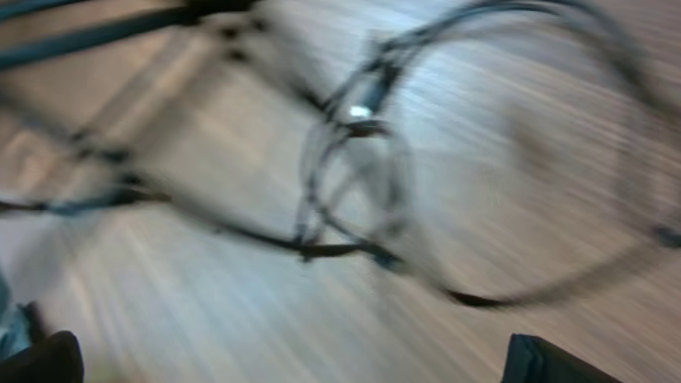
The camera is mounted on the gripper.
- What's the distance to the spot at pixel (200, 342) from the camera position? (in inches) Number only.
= 14.5
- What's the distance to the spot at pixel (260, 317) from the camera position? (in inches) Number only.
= 13.1
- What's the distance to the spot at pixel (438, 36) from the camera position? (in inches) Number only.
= 10.9
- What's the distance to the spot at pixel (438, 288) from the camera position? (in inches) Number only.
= 10.2
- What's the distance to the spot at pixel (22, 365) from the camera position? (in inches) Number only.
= 2.8
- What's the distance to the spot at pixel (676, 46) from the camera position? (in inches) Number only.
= 8.3
